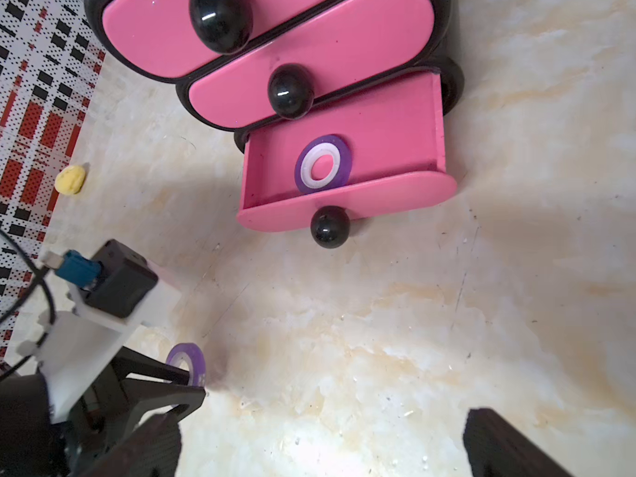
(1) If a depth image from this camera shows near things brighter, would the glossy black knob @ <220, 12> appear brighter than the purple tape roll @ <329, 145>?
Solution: yes
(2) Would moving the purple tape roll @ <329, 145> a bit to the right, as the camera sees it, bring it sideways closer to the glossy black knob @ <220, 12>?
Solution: no
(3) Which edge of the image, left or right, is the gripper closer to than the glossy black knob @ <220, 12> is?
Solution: right
